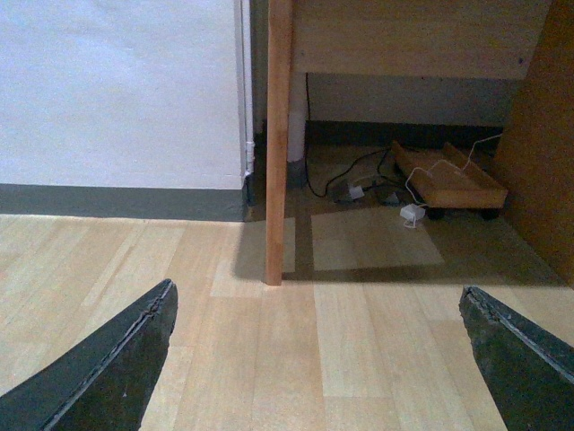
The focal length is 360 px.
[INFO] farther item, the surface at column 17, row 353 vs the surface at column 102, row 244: The surface at column 102, row 244.
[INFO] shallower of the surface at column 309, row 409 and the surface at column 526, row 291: The surface at column 309, row 409.
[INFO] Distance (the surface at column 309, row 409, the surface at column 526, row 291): 62.9 cm.
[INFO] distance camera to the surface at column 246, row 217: 112.4 cm.
